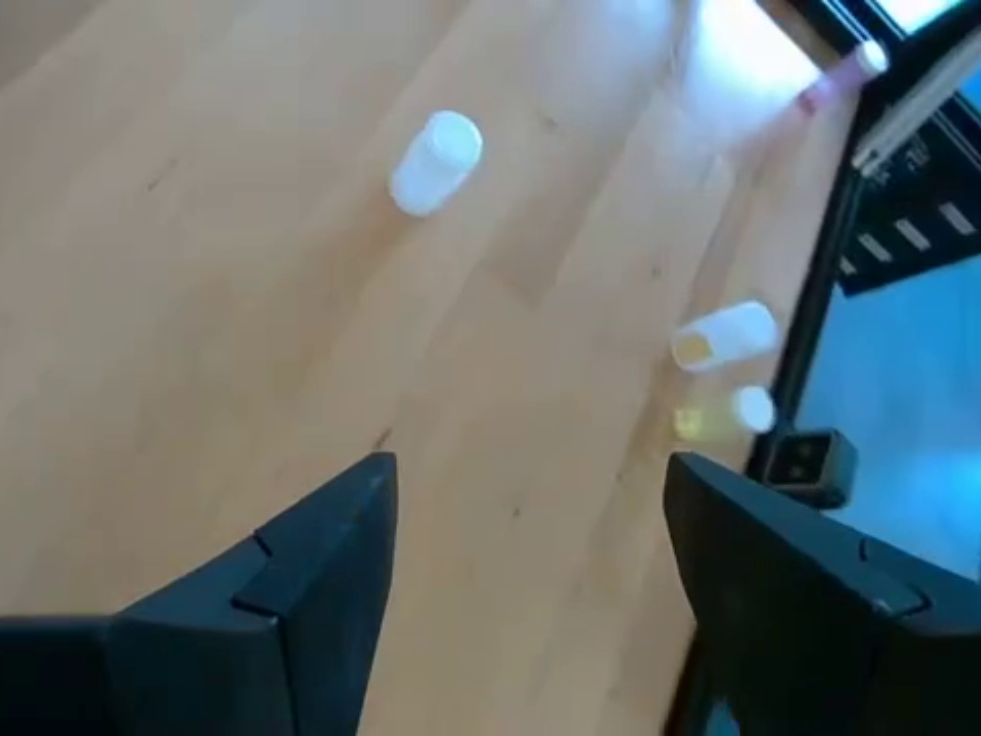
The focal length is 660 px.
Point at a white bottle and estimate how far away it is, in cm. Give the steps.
Location: (436, 162)
Opposite edges: (409, 146), (464, 183)
Apparent span = sqrt((464 - 409)^2 + (183 - 146)^2) = 66 px
Physical span: about 3.4 cm
Depth = focal length * physical span / apparent span = 660 * 3.4 / 66 = 34.0 cm
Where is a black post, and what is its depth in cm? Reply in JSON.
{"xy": [830, 266], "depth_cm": 54.3}
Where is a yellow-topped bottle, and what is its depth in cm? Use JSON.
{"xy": [722, 336], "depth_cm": 41.0}
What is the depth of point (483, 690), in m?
0.347
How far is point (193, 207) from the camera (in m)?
0.331
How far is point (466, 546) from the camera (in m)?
0.359
